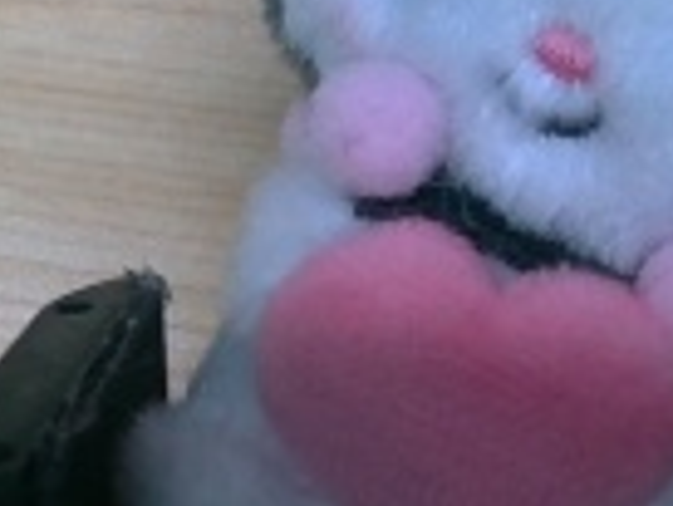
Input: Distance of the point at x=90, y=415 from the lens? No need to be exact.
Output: Roughly 3 inches.
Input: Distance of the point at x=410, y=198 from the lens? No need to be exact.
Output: Roughly 3 inches.
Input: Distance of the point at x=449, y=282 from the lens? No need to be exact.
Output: Roughly 3 inches.
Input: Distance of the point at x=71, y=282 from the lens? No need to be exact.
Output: Roughly 5 inches.
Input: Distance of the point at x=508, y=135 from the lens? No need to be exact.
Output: Roughly 3 inches.
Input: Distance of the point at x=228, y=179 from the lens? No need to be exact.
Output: Roughly 5 inches.
